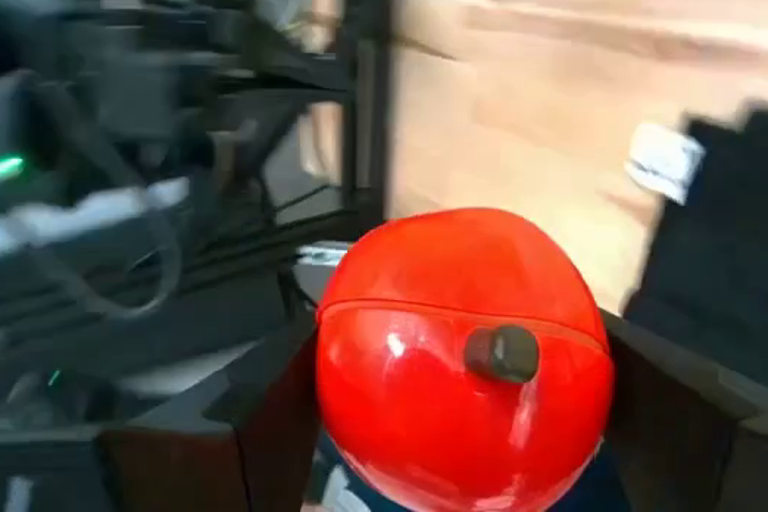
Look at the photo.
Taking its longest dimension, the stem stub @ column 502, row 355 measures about 1.1 centimetres.
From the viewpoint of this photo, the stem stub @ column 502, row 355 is 6.6 centimetres away.
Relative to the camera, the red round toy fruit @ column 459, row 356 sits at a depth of 7.4 centimetres.
